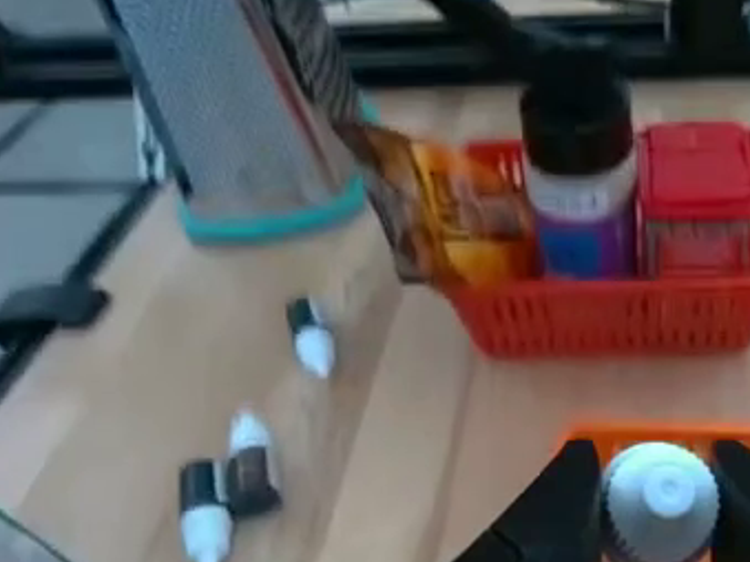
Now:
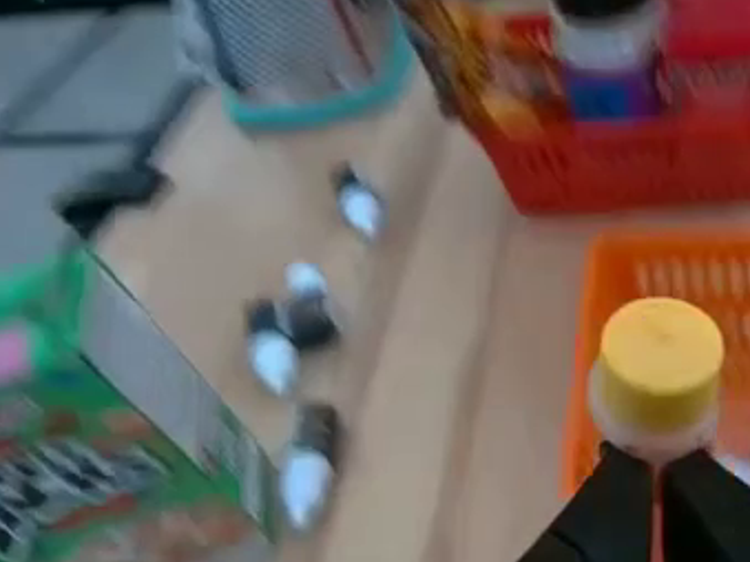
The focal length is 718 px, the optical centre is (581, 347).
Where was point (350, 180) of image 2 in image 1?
[303, 314]
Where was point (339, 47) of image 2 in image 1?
[301, 161]
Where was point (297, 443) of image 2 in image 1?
out of view
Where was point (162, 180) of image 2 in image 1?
[103, 301]
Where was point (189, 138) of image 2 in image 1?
[135, 246]
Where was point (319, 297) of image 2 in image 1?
[262, 457]
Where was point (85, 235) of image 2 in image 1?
[13, 360]
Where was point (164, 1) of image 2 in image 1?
[125, 89]
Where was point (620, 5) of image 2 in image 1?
[596, 166]
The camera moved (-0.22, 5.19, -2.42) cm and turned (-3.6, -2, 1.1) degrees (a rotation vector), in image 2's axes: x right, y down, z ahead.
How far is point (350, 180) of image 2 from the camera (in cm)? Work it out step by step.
Same point in image 1: (303, 314)
Lens distortion: small
Without the rotation = (303, 314) rotated by (3.6, 2, -1.1) degrees = (329, 274)
Shift in y = 274 - 180 = 94 px
Pixels from centre = 274 - 347 = -73 px
Depth = (focal length · move down - pixels from centre · move ahead) / shift = (718 · 5.19 - (-73) · (-2.42)) / 94 = (3726.42 - 176.66) / 94 = 3549.76 / 94 = 37.8 cm
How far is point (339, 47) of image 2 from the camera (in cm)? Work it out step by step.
Same point in image 1: (301, 161)
Lens distortion: small
Without the rotation = (301, 161) rotated by (3.6, 2, -1.1) degrees = (321, 120)
Shift in y = 120 - 47 = 73 px
Pixels from centre = 120 - 347 = -227 px
Depth = (focal length · move down - pixels from centre · move ahead) / shift = (718 · 5.19 - (-227) · (-2.42)) / 73 = (3726.42 - 549.34) / 73 = 3177.08 / 73 = 43.5 cm
